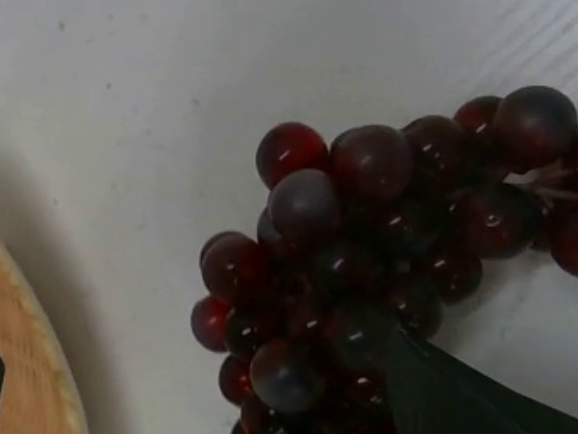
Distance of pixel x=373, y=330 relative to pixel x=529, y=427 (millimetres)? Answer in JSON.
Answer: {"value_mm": 81}
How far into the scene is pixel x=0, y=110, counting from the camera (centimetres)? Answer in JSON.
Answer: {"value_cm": 33.2}
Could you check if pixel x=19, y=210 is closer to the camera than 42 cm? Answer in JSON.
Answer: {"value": true}
